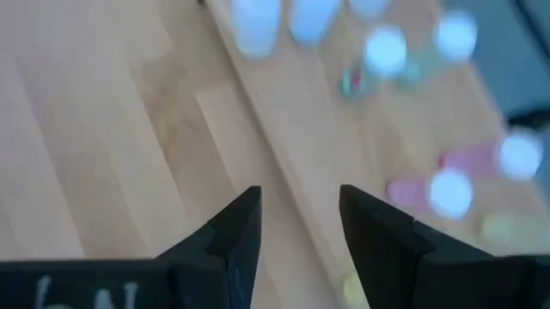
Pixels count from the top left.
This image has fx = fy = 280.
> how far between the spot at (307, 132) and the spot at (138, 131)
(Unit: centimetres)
15.6 cm
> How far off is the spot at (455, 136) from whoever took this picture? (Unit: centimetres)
23.4 cm
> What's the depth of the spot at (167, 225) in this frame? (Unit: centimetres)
25.0 cm
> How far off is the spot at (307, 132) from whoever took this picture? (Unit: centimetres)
22.5 cm
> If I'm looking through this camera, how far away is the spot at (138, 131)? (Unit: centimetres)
25.8 cm
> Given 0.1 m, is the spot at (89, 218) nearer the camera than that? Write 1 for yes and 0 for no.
0
